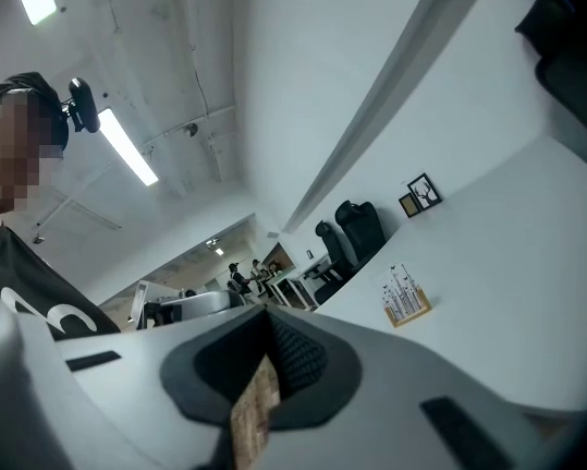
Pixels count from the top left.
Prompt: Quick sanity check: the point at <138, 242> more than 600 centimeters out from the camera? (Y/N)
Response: N.

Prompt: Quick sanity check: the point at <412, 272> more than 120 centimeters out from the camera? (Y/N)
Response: N.

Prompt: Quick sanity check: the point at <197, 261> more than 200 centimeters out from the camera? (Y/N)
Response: Y.

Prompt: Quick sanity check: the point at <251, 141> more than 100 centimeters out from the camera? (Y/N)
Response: Y.

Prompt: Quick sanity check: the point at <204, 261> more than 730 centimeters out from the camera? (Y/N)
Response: N.

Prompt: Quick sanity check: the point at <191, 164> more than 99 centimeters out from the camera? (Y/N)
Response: Y.

